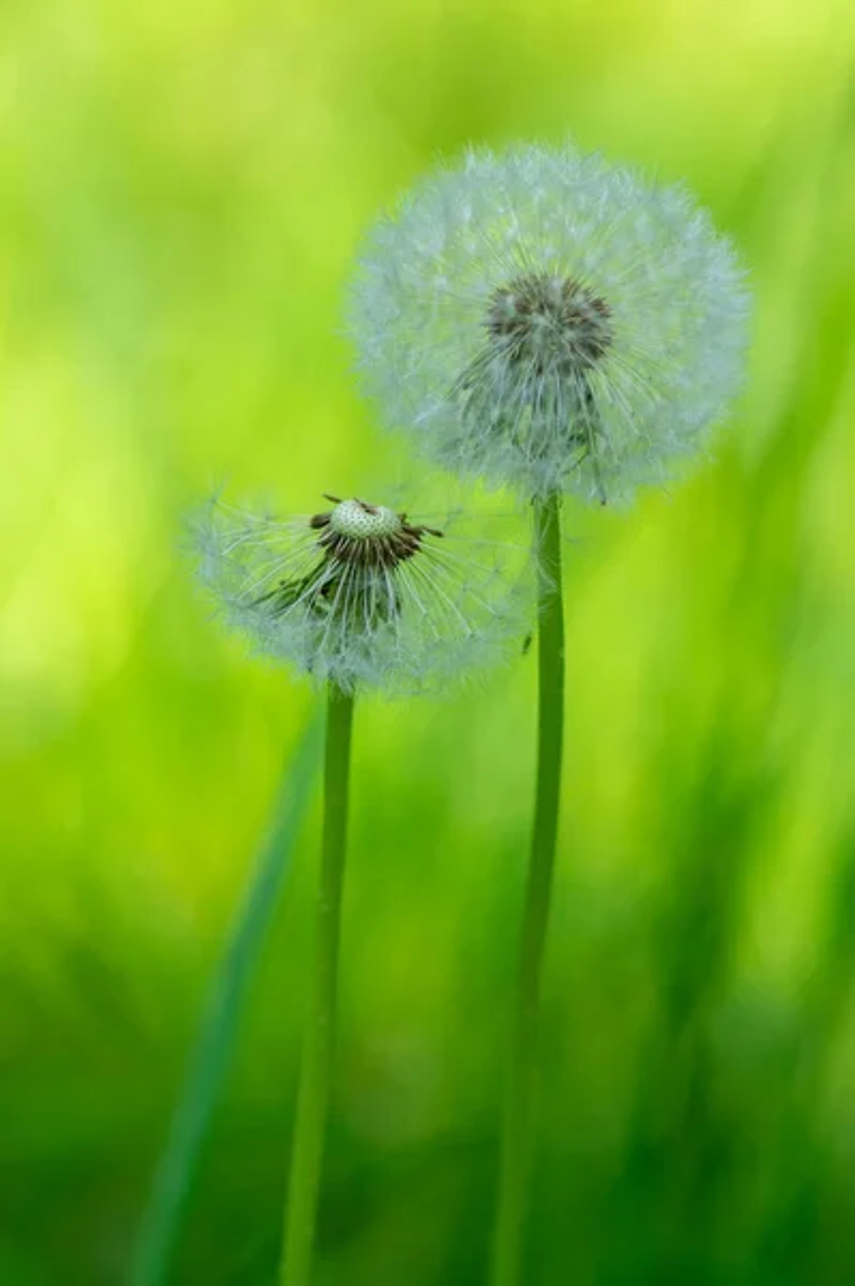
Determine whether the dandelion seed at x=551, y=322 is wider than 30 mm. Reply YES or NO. YES.
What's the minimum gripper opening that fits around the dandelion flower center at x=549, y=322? 14 mm.
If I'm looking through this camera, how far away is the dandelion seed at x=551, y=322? 344 mm.
